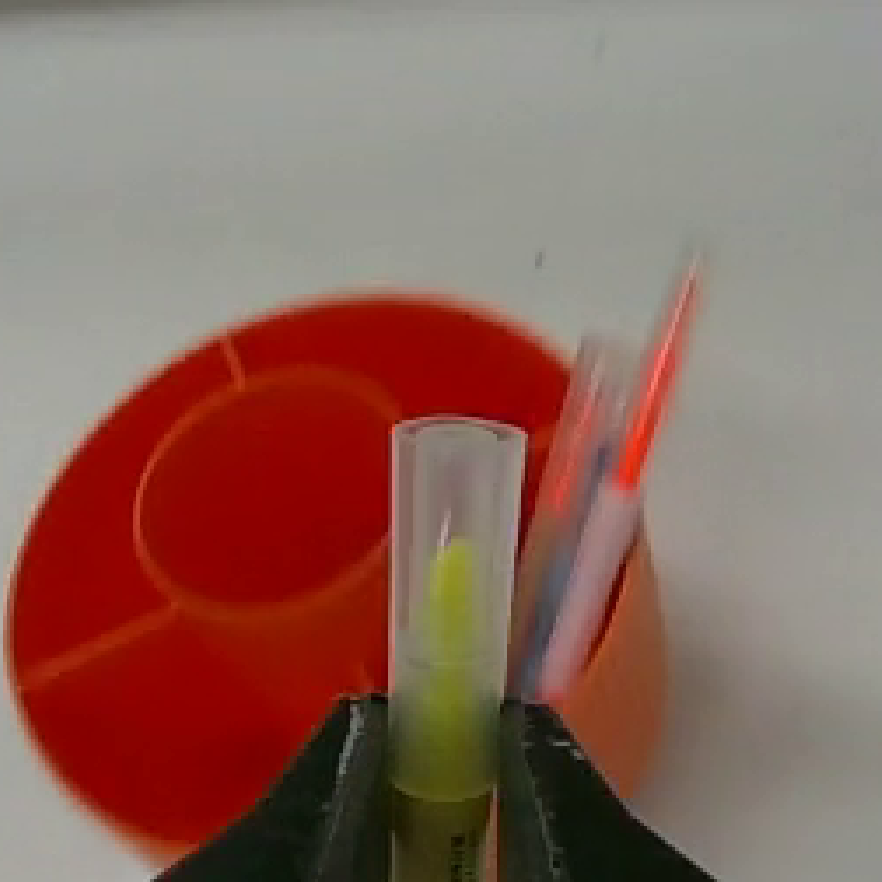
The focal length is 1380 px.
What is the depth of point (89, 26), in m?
0.61
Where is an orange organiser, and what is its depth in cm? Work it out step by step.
Location: (197, 589)
Opposite edges: (44, 751), (482, 313)
Apparent size = √((482 − 44)² + (751 − 313)²) = 619 px
Actual size ≈ 14.5 cm
Distance from the camera = focal length × actual size / apparent size = 1380 × 14.5 / 619 = 32.3 cm
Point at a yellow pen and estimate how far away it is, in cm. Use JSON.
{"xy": [456, 467], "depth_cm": 14.5}
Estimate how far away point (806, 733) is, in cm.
35.9
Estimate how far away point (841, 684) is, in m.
0.36
